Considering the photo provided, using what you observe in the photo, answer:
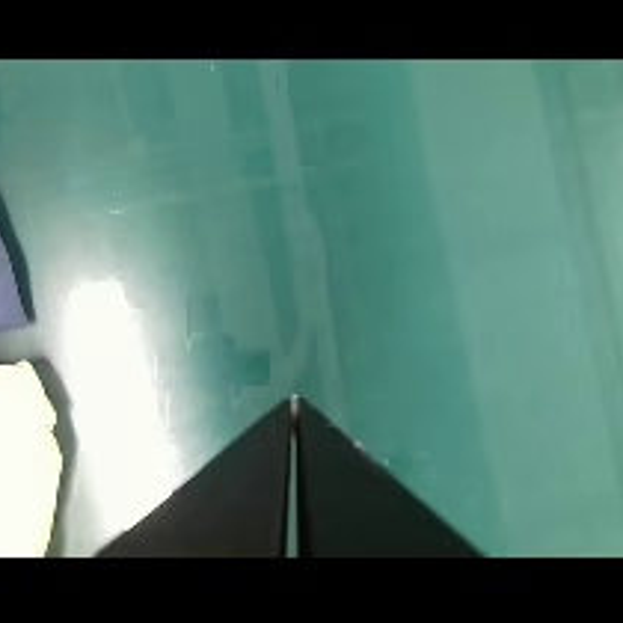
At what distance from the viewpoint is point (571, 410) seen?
0.467m

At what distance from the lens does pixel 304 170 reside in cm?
44.7

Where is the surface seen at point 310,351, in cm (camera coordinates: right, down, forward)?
(-0.1, 2.5, 44.5)

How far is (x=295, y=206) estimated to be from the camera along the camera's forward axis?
1.464 feet

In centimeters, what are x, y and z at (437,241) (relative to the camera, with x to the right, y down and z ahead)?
(8.0, -4.4, 45.6)

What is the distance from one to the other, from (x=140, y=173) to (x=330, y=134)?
12.0 centimetres

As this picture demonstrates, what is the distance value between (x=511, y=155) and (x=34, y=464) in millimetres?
353

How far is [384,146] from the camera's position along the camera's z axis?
455 millimetres

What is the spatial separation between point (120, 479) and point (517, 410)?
25.5cm

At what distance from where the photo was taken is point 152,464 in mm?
434

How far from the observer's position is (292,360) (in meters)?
0.444

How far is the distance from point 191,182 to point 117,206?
1.87 inches

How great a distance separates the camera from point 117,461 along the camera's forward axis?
43.1 centimetres

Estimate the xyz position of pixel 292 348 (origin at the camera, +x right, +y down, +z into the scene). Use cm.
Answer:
(-1.2, 2.3, 44.4)

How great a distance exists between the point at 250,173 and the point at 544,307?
0.208 m

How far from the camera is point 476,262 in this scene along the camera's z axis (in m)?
0.460

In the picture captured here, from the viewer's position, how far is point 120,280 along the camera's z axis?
434 millimetres

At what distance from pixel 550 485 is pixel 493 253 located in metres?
0.155
